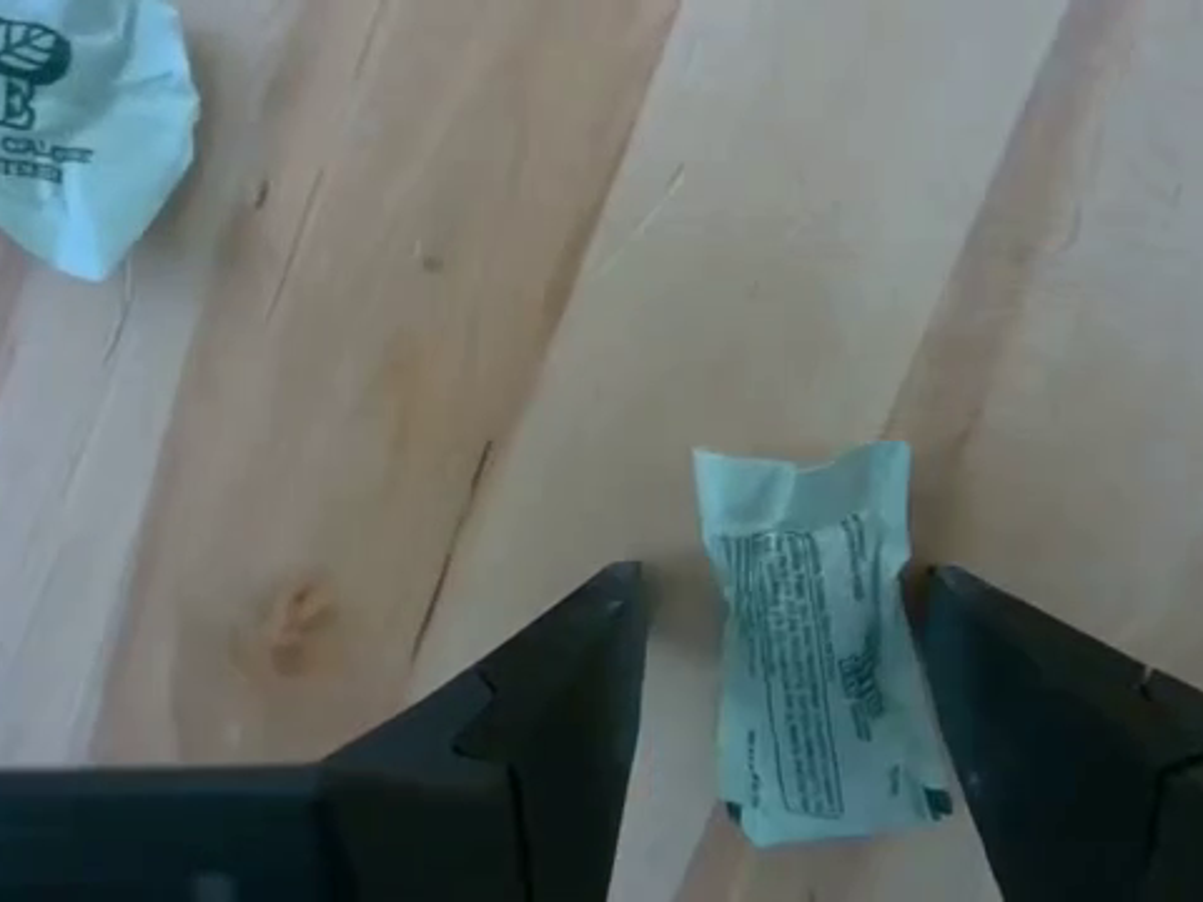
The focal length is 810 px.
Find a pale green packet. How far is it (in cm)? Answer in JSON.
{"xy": [830, 762], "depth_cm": 10.6}
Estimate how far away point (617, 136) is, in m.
0.101
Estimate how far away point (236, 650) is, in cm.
11.1
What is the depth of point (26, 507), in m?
0.107
